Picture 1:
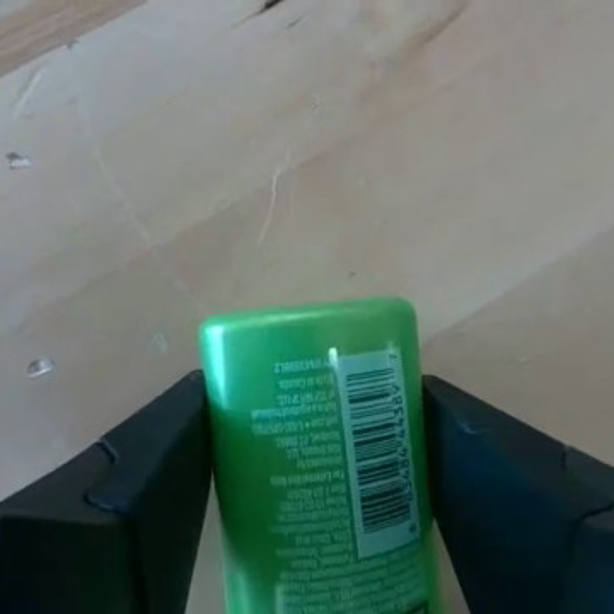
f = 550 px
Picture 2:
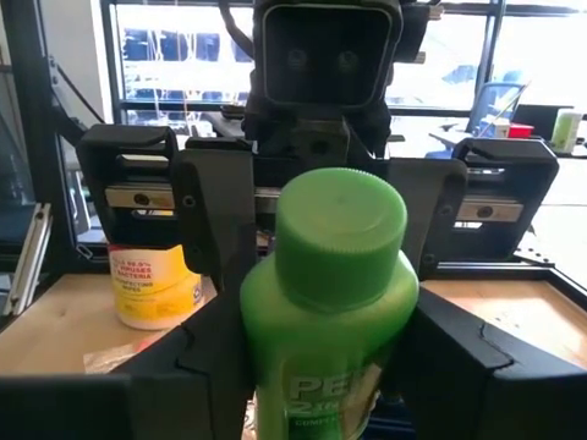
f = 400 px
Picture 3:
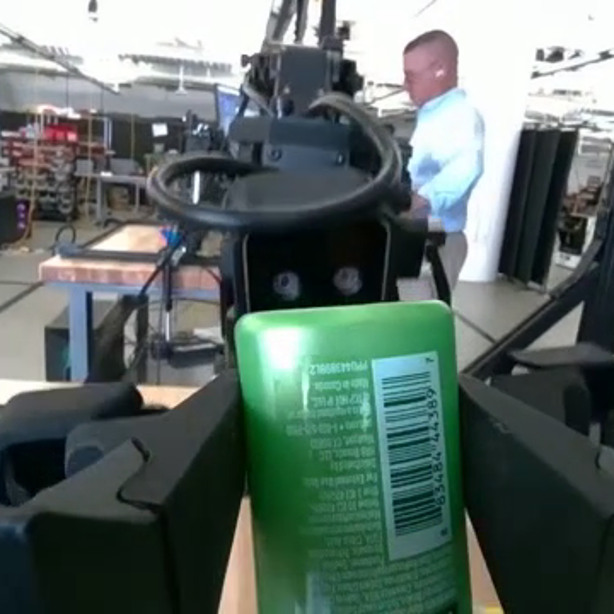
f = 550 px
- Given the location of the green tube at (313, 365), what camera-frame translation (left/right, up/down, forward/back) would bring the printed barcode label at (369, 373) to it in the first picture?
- 0.3 in left, 0.0 in up, 0.0 in back
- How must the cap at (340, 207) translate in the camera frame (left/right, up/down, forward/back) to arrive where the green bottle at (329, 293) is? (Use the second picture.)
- 0.1 in left, 0.6 in down, 0.1 in back
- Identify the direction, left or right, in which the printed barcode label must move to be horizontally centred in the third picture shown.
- left
